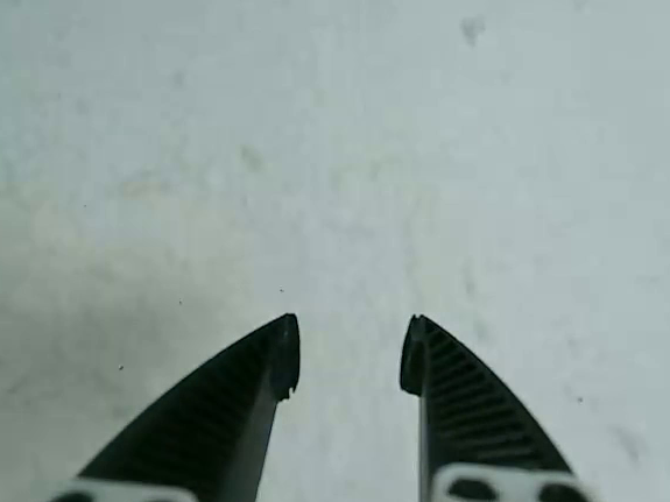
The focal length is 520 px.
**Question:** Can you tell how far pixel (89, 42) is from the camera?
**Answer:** ~27.9 centimetres

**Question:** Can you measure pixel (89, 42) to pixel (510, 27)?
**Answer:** ~23.6 centimetres

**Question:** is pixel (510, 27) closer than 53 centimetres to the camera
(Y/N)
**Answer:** Y

